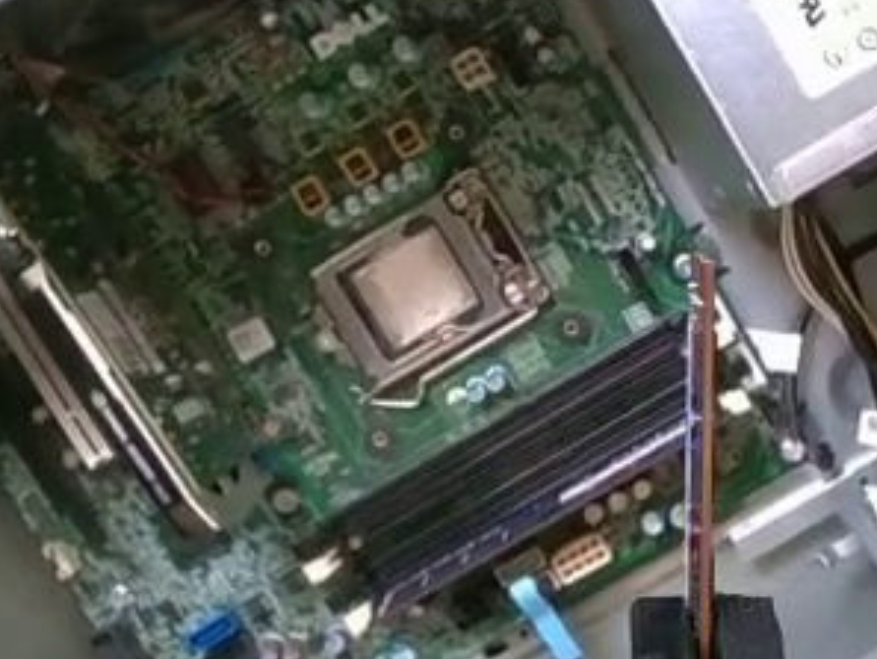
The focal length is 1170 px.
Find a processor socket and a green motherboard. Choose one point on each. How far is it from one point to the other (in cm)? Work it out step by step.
Processor socket: pixel (441, 282), depth ≈ 38.6 cm
Green motherboard: pixel (361, 223), depth ≈ 38.7 cm
Offset in the image plane ≈ 3.3 cm
Depth offset = 38.7 - 38.6 = 0.1 cm
Straight-line distance = √(offset in the image plane² + depth offset²) = √(3.3² + 0.1²) = 3.3 cm
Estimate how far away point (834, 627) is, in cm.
42.2
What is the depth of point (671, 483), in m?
0.391
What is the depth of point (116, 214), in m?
0.377
